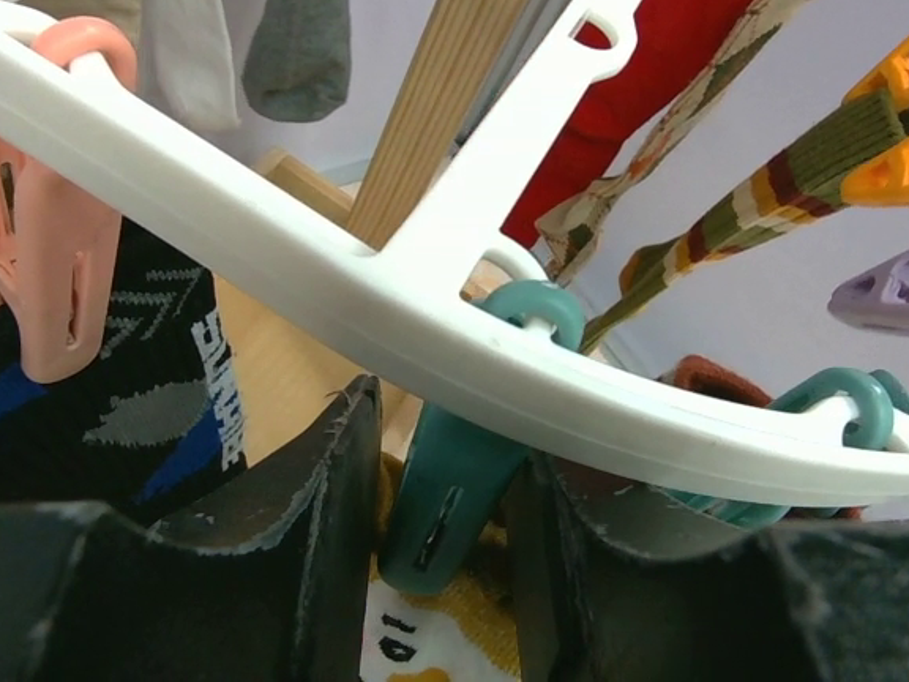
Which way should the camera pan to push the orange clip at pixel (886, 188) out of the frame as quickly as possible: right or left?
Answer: Left.
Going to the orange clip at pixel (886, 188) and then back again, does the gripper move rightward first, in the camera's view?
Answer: Yes.
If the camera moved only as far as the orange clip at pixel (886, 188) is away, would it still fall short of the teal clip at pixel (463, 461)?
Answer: No.
